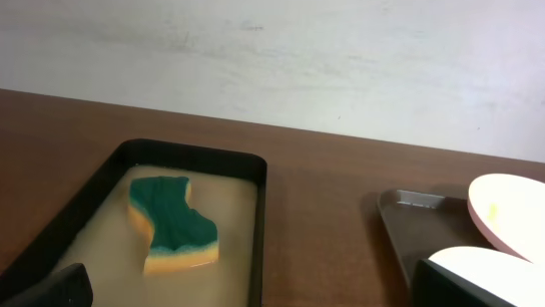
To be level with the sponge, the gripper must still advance 16.7 centimeters.
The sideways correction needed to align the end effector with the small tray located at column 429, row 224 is 22.4 centimeters to the right.
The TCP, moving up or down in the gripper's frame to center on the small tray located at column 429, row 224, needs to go 17.6 centimeters down.
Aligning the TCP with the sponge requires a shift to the left.
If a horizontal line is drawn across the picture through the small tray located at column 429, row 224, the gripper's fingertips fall below it.
